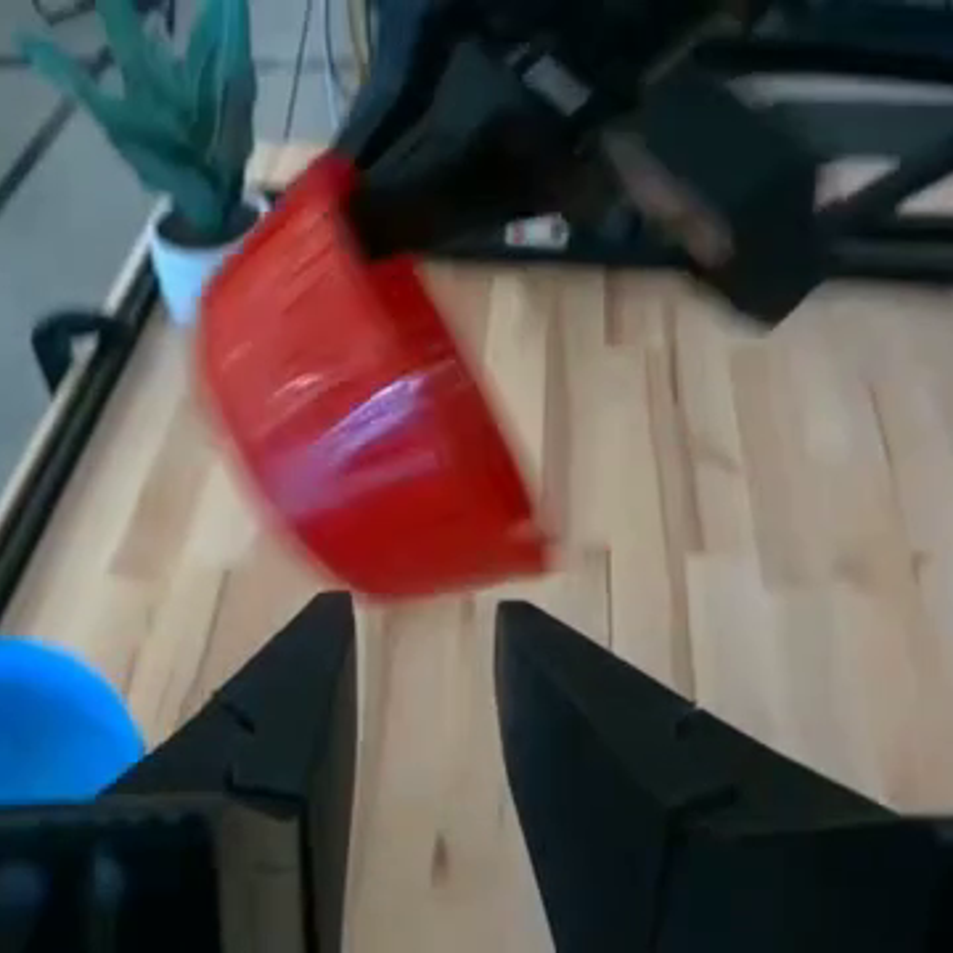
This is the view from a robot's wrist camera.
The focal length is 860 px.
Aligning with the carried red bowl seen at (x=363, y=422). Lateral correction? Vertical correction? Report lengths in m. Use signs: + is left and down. 0.009, -0.009
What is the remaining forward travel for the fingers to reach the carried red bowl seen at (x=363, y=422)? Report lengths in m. 0.067
